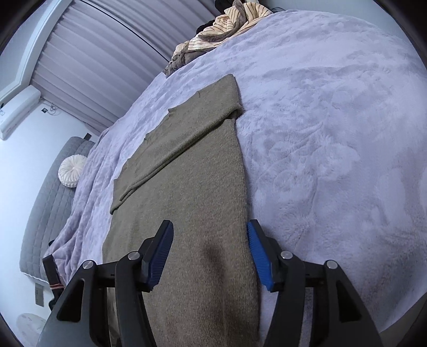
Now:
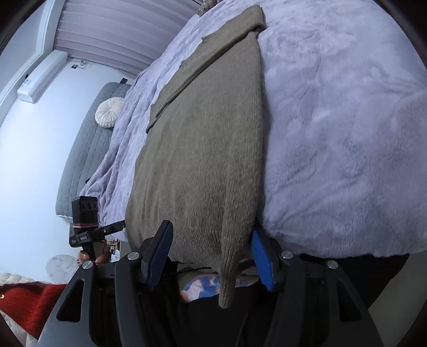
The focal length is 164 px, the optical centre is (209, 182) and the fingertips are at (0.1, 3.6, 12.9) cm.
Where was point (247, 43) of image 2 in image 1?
[224, 137]
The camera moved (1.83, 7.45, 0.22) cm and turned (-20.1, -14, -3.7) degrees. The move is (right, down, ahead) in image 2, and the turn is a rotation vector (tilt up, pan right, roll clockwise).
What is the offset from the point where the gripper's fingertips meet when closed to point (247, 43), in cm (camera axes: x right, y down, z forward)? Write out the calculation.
In image 1: (224, 137)
Lens distortion: too large to triangulate
Depth by eye ~ 16.6 cm
Right of the camera ~ 5.5 cm
Down from the camera ~ -19.6 cm
Offset = (right, down, depth) - fingertips = (5.5, -19.6, 16.6) - (0.1, 3.6, 12.9) = (5.4, -23.2, 3.7) cm
Between the fingers? no
